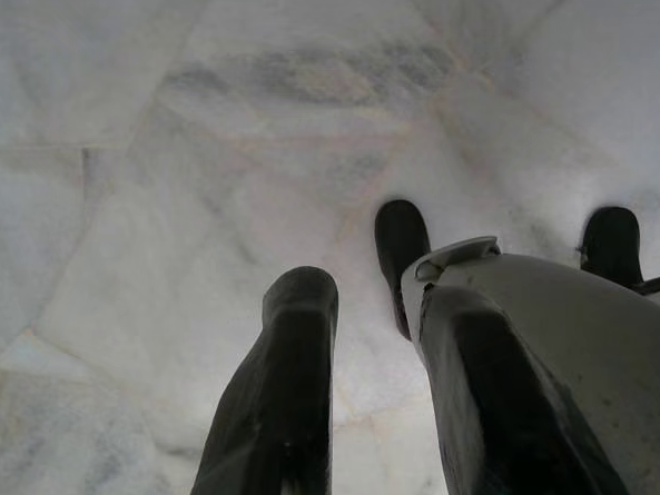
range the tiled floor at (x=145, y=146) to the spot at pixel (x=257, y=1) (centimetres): 25
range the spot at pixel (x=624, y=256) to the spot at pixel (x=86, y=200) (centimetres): 76
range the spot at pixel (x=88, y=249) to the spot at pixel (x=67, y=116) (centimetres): 19
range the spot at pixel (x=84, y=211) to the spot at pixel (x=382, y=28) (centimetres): 50
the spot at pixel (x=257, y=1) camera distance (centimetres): 61
